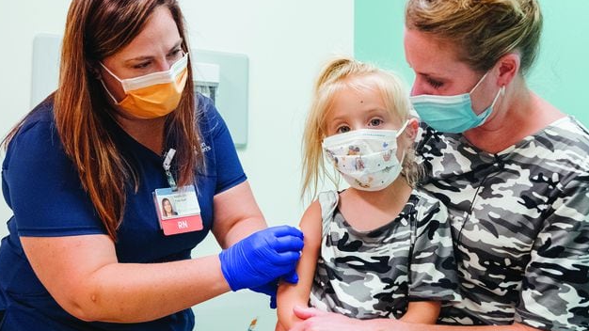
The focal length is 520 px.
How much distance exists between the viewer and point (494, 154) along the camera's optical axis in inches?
44.3

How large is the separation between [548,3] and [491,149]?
985 mm

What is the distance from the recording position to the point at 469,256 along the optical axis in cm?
112

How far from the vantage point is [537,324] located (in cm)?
98

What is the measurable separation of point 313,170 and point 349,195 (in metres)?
0.12

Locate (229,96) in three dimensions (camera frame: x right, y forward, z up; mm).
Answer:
(-320, 2563, 339)

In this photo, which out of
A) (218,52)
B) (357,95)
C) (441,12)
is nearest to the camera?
(441,12)

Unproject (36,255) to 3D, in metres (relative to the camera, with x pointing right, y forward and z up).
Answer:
(-0.57, 1.16, -0.20)

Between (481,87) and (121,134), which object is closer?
(481,87)

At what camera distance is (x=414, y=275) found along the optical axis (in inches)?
44.5

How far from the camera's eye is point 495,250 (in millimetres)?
1073

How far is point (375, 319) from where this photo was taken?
110cm

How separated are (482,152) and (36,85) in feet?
6.04

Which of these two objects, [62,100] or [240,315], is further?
[240,315]

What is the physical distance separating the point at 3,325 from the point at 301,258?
0.76 meters

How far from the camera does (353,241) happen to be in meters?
1.21

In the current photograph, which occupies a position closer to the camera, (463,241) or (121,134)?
(463,241)

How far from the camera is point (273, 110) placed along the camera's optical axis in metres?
2.71

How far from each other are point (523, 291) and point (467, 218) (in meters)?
0.19

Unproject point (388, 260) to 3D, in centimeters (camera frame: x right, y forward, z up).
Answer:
(21, 116, -22)

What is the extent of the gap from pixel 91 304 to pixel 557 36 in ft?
5.50

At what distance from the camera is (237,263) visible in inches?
47.7

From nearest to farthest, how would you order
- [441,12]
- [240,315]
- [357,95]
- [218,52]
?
[441,12]
[357,95]
[240,315]
[218,52]
